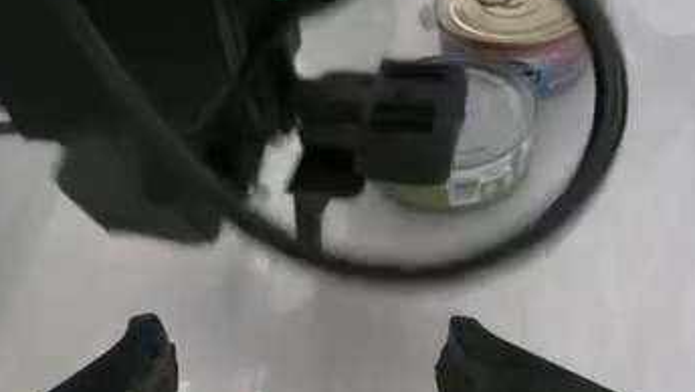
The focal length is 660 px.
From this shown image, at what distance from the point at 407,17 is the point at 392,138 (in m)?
0.259

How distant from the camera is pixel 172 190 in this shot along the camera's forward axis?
0.190 m

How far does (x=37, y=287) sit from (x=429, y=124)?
240mm

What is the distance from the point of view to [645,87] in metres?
0.380

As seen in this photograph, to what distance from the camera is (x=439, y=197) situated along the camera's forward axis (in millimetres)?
329

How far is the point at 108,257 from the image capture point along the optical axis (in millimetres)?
345

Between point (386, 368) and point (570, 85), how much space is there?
195 mm

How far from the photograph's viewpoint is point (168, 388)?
0.090 meters

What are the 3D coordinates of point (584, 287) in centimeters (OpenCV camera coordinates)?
(10.1, 4.0, 29.9)

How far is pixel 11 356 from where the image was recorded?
0.307 m

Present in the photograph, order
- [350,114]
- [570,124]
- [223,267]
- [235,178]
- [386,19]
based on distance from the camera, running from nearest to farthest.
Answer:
[235,178] → [350,114] → [223,267] → [570,124] → [386,19]

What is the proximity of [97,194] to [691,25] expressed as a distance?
1.168ft

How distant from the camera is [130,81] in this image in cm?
13.8

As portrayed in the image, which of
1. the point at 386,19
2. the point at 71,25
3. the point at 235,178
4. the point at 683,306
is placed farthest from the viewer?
the point at 386,19

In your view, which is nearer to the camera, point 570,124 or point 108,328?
point 108,328

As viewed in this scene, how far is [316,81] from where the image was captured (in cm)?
24.7

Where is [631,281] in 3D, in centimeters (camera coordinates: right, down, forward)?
(12.0, 3.8, 29.9)

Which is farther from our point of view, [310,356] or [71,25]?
[310,356]

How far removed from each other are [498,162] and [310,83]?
0.118m

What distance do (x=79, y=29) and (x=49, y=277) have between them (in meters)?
0.253

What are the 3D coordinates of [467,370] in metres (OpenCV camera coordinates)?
(0.017, 0.025, 0.094)

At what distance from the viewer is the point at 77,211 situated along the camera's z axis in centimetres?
37.3

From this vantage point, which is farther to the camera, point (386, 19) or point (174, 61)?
point (386, 19)
